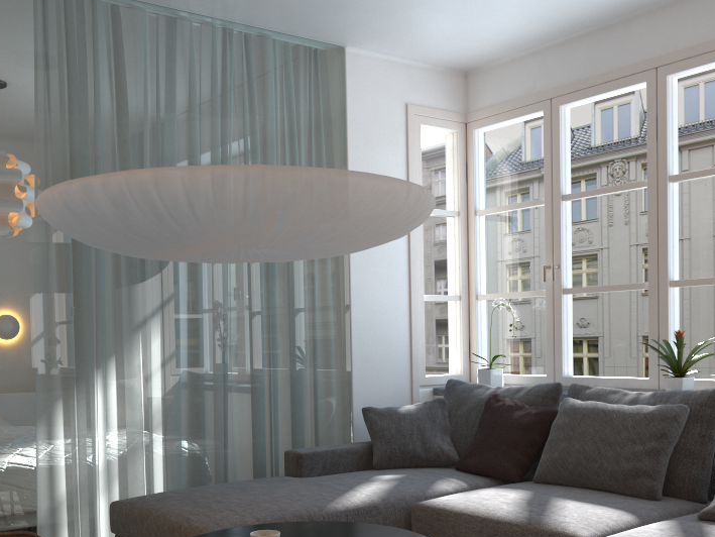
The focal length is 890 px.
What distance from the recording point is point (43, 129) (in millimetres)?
4164

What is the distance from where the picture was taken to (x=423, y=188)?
10.2 ft

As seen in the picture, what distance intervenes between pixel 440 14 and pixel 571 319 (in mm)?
36441

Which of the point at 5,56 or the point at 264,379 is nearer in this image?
the point at 5,56

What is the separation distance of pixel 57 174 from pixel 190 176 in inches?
68.5

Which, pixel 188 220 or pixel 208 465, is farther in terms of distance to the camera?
pixel 208 465

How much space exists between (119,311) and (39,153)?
2.63 ft

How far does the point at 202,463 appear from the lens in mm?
4497

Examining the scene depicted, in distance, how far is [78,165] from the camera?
4250 millimetres

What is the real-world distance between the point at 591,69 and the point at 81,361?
313 cm

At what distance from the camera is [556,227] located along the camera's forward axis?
5.19m

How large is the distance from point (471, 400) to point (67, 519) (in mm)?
2147

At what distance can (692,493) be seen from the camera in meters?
3.61

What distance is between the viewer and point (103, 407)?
4.21m

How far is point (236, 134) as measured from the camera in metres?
4.79

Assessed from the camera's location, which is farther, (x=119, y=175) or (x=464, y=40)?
(x=464, y=40)

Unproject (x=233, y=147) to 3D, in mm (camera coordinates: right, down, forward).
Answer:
(-650, -624, 4768)

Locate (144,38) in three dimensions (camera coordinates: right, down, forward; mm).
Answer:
(-1043, -1113, 4515)

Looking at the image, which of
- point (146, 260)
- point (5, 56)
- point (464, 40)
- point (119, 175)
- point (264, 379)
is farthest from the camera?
point (464, 40)

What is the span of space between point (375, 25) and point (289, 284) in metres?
1.45

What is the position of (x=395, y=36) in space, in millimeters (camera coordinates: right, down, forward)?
(211, -1269, 5126)

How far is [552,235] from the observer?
17.1ft

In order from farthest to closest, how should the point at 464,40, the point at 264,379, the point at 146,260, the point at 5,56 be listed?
the point at 464,40
the point at 264,379
the point at 146,260
the point at 5,56
